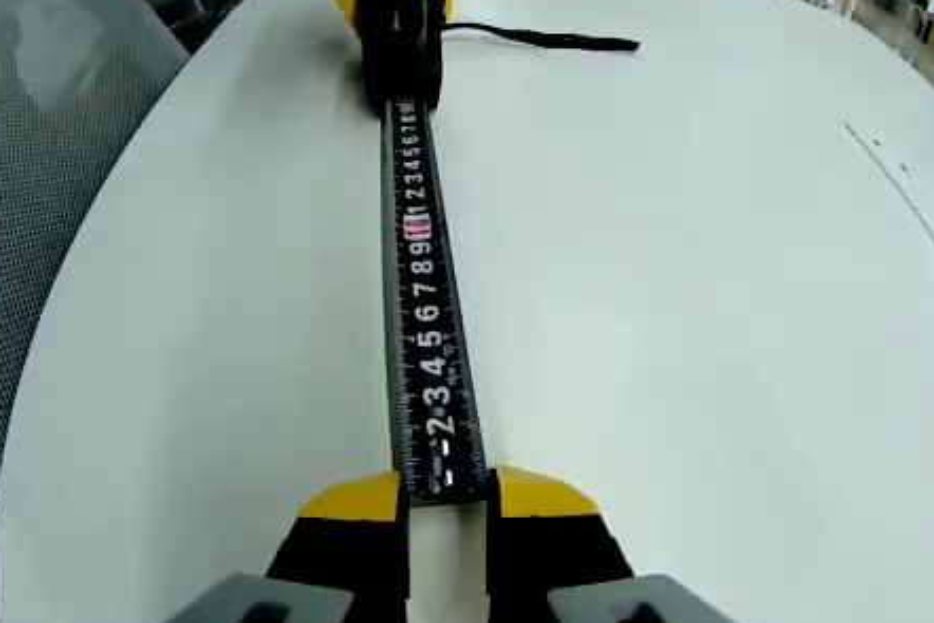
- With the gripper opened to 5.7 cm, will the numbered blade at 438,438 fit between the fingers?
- Yes.
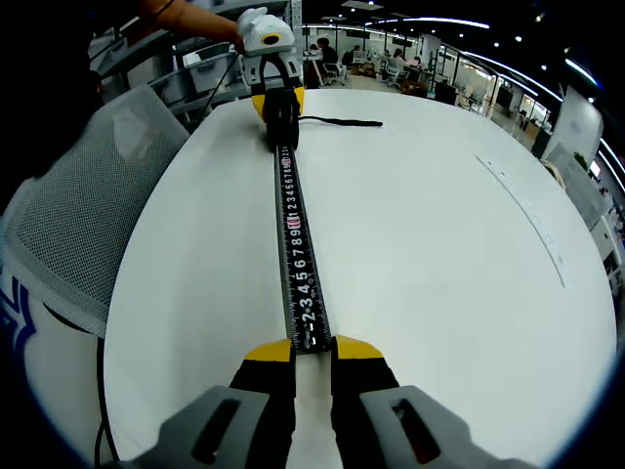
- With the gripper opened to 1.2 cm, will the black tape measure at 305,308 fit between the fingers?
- No.
